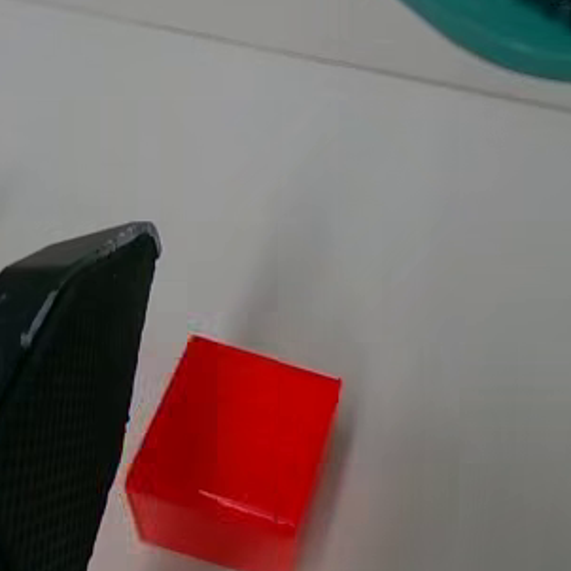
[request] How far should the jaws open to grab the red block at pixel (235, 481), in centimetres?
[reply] Around 2.9 cm across.
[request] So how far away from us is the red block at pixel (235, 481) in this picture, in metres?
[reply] Approximately 0.117 m.
